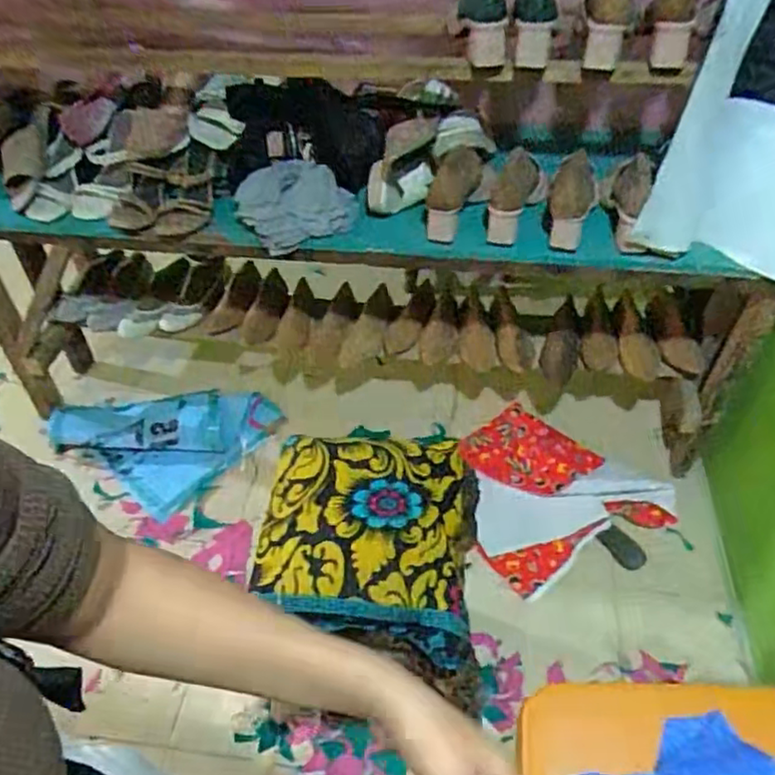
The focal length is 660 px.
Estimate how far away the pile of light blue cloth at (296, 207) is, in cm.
117.6
